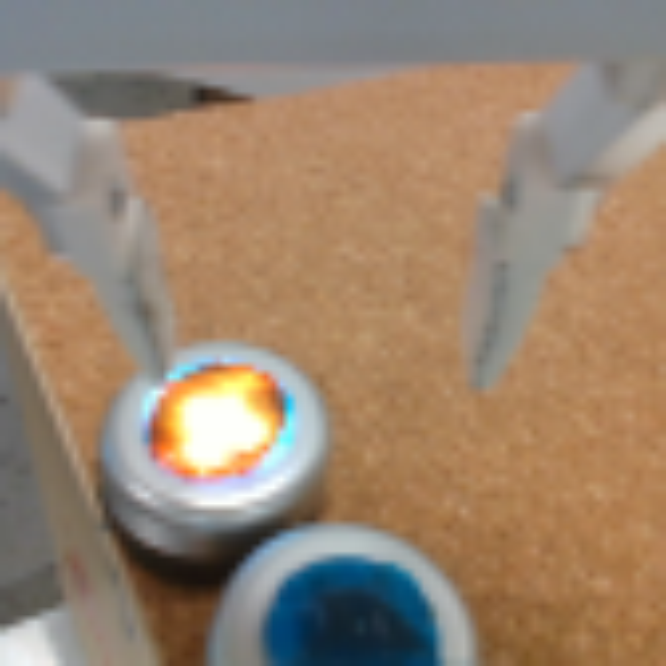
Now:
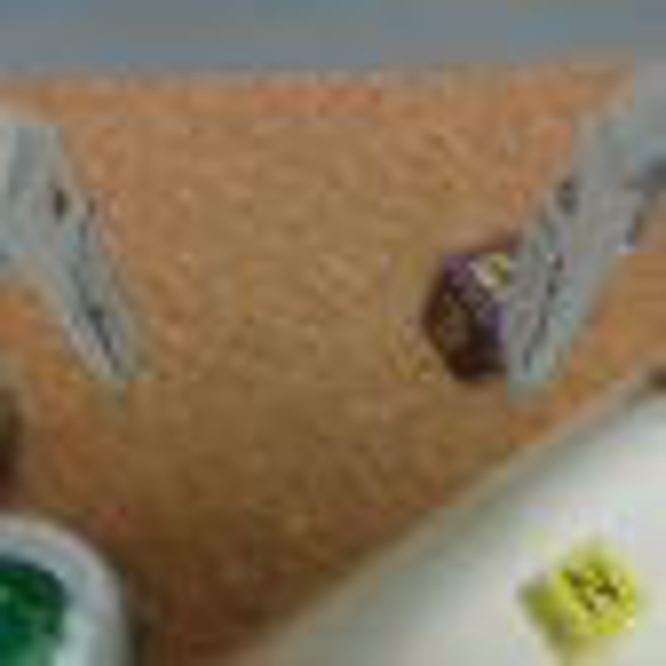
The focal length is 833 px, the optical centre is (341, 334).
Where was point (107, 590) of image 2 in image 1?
out of view
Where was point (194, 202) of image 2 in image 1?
[593, 429]
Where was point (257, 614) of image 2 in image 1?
out of view
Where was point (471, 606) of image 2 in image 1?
out of view
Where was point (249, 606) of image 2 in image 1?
out of view
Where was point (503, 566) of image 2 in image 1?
out of view
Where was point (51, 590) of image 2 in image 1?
out of view
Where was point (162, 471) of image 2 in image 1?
out of view
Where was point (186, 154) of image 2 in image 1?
[575, 376]
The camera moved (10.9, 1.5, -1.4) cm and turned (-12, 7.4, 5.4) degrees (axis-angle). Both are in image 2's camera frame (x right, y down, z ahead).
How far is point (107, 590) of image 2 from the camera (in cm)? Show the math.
Same point in image 1: out of view, so can't triangulate
Depth by eye ≈ 21.4 cm
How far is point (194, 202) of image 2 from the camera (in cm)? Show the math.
Same point in image 1: (593, 429)
Lens distortion: small
Corrected for the turn = (593, 429) rotated by (12, -7.4, -5.4) degrees = (479, 235)
Parallax in x = 479 - 194 = 285 px
Pixels from centre = 479 - 341 = 138 px
Depth = (focal length * move right - pixels from centre * move ahead) / parallax = (833 * 10.9 - 138 * (-1.4)) / 285 = (9079.7 - (-193.2)) / 285 = 9272.9 / 285 = 32.5 cm
